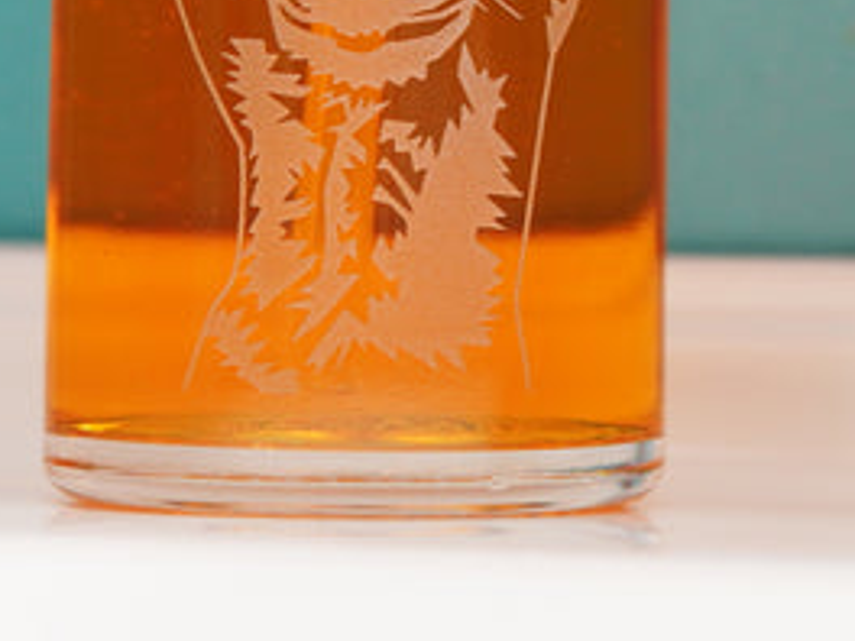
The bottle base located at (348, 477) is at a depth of 47.7 centimeters.
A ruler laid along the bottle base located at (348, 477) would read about 6.8 centimeters.
